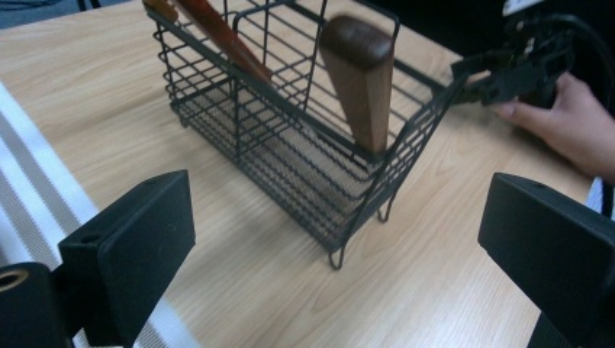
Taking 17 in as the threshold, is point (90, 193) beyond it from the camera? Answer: no
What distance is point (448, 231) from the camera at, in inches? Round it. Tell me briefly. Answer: The z-distance from the camera to point (448, 231) is 11 in.
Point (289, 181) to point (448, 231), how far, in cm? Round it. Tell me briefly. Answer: As the crow flies, point (289, 181) to point (448, 231) is 15 cm.
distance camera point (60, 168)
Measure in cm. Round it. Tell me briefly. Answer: In camera coordinates, point (60, 168) has a depth of 26 cm.
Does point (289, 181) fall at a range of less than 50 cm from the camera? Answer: yes
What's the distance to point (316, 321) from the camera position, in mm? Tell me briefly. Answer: Point (316, 321) appears at a camera distance of 216 mm.
